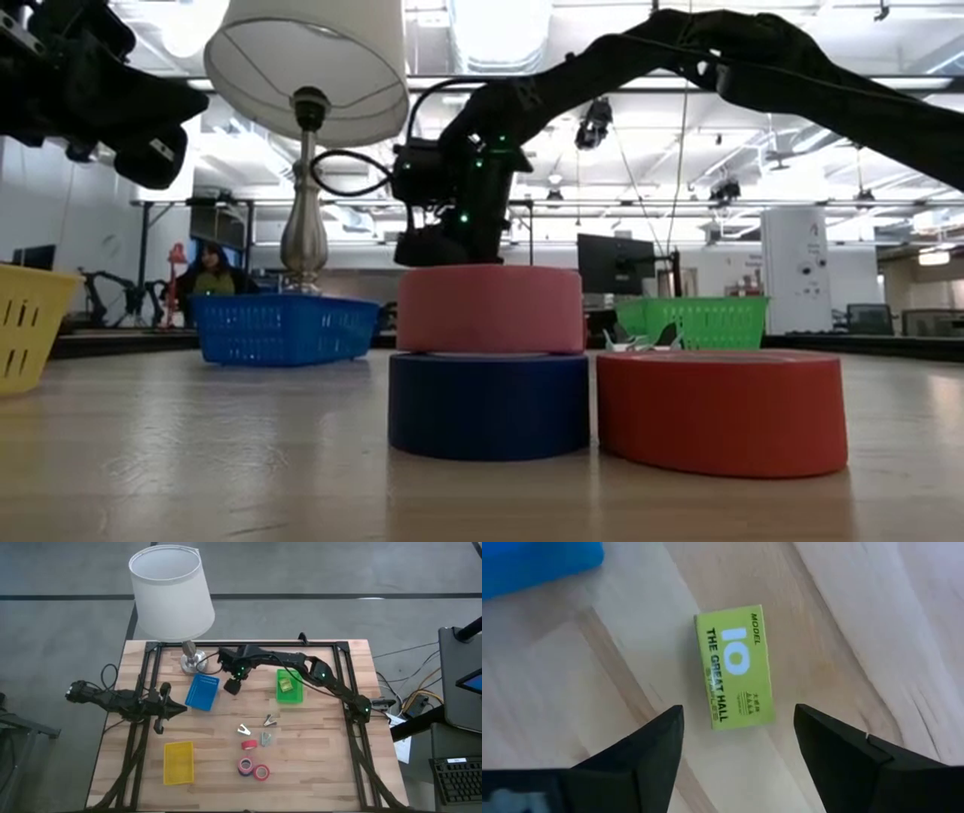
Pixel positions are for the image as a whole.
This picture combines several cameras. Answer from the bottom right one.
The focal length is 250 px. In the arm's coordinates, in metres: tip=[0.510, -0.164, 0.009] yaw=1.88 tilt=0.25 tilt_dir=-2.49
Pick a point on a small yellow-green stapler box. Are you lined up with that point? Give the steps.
Small yellow-green stapler box: at (734, 665)
Spot straight below the gripper: (745, 717)
Gap right in the image: about -0.005 m
Gap up in the image: about 0.023 m
Image right, in the arm's axes = (cos(yaw), sin(yaw)) = (cos(1.88), sin(1.88)) = (-0.304, 0.953)
Image up, in the arm's axes = (-sin(yaw), cos(yaw)) = (-0.953, -0.304)
Move = gap right * image right + gap up * image up = -0.005 * (-0.304, 0.953) + 0.023 * (-0.953, -0.304) = (-0.020, -0.012) m
Goal = tip + move = (0.510, -0.164) + (-0.020, -0.012) = (0.490, -0.176) m
Distance to move = sqrt((-0.020)^2 + (-0.012)^2) = 0.023 m
Lined up (within 0.02 m)? 0.023 >= 0.02, so no
